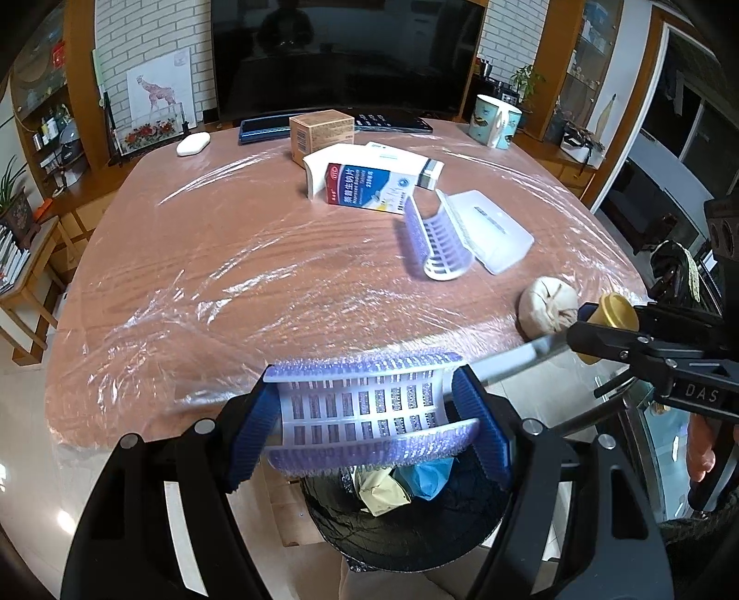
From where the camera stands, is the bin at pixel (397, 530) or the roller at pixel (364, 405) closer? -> The roller, it seems.
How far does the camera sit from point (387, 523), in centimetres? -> Its depth is about 32.4 centimetres.
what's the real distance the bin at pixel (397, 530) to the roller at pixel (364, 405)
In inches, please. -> Straight line: 13.4 inches.
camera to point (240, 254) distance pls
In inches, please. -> 8.2 inches from the camera.
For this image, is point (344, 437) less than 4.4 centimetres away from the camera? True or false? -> false
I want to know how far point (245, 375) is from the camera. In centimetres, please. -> Its depth is about 15.3 centimetres.
